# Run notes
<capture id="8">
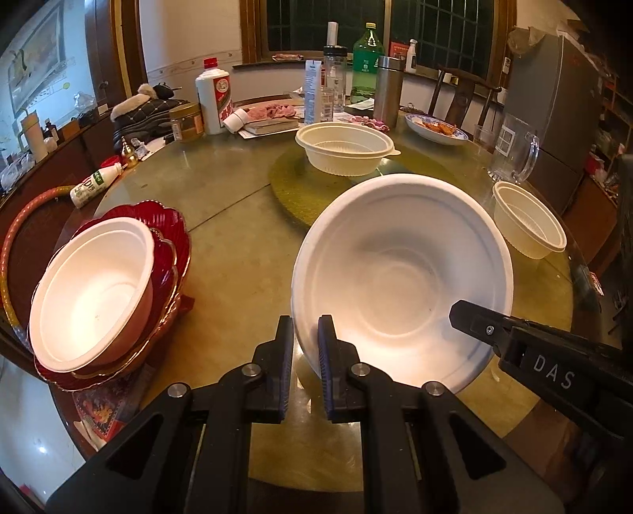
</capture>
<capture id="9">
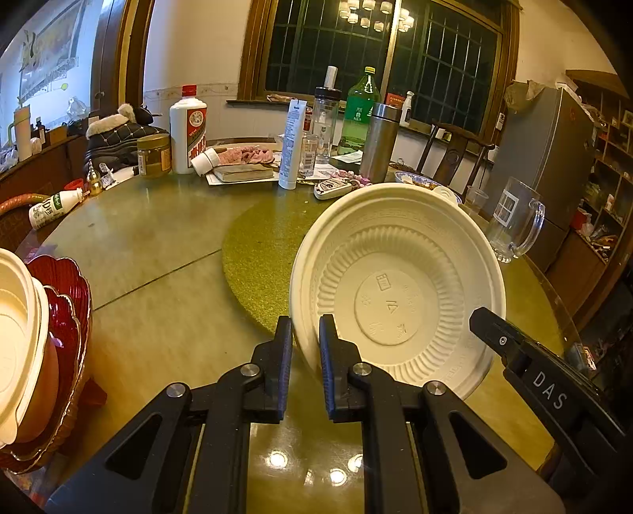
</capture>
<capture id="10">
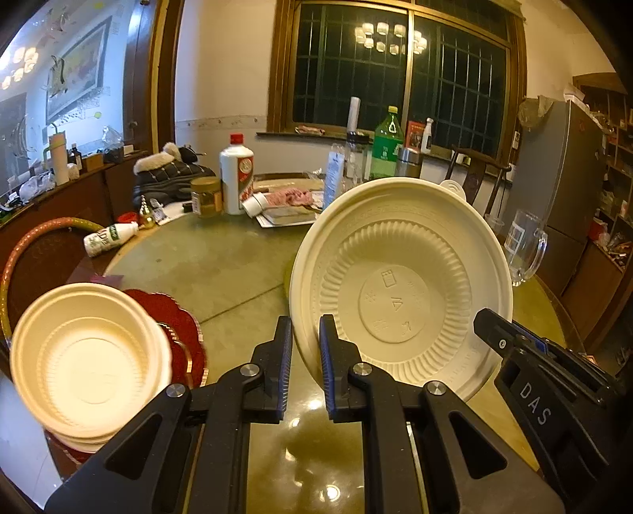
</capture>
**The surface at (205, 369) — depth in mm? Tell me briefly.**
Estimated at 173 millimeters.

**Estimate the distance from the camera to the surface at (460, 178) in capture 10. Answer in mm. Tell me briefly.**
Close to 1413 millimeters.

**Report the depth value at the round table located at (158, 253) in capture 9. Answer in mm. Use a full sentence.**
The round table located at (158, 253) in capture 9 sits about 280 millimeters away.

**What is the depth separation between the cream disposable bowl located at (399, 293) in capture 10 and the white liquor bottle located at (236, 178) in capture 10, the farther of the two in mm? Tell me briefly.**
336 millimeters.

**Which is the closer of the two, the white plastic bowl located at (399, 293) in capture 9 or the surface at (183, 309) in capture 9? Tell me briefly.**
The white plastic bowl located at (399, 293) in capture 9.

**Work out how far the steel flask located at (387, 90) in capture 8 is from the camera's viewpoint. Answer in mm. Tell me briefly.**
Estimated at 461 millimeters.

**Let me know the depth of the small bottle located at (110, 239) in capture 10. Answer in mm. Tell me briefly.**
It's 421 millimeters away.

